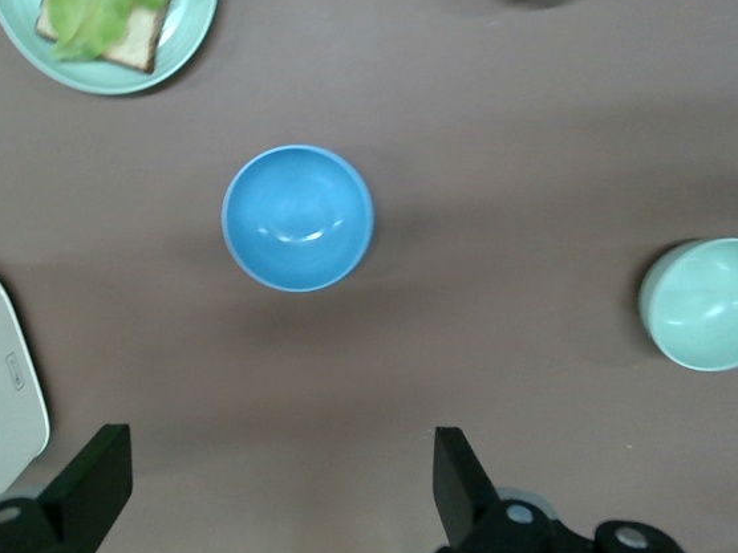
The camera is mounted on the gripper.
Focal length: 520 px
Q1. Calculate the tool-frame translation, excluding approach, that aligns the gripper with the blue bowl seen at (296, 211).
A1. 1.1 centimetres to the left and 6.4 centimetres up.

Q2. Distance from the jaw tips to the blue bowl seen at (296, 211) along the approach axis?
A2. Approximately 35.2 centimetres.

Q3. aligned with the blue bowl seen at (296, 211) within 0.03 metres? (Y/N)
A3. N

